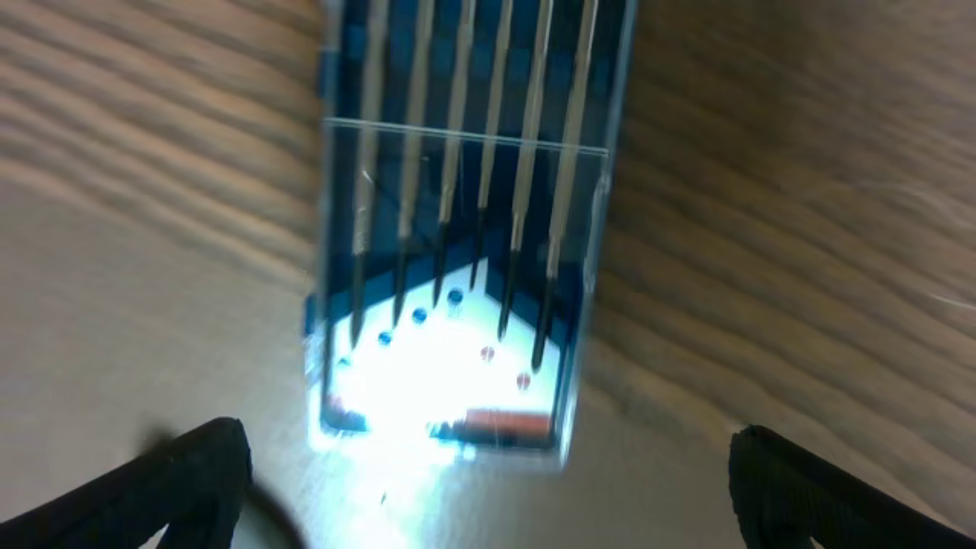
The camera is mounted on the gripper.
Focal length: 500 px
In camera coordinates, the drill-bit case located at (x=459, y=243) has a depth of 13 cm.
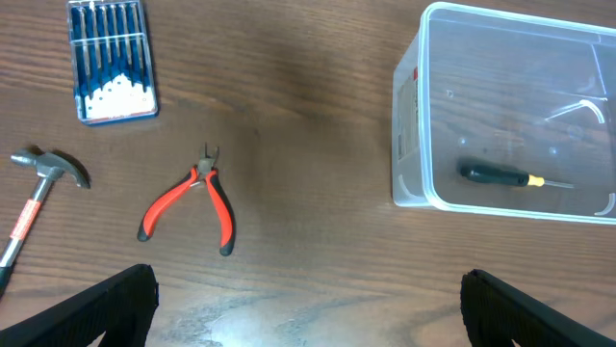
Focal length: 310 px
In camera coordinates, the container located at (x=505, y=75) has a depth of 38 cm.
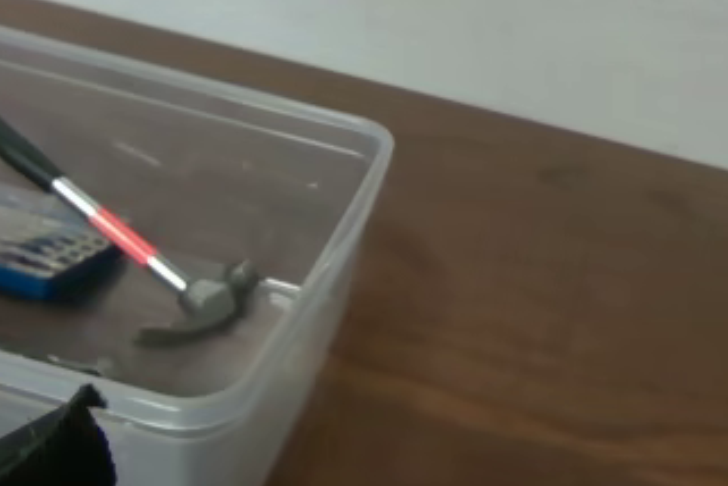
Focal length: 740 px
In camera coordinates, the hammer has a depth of 34 cm.
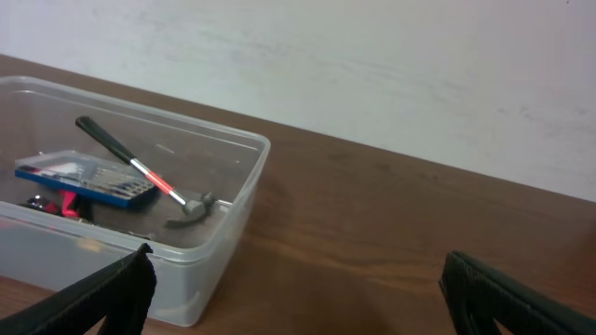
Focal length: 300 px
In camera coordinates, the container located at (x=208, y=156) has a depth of 36 cm.
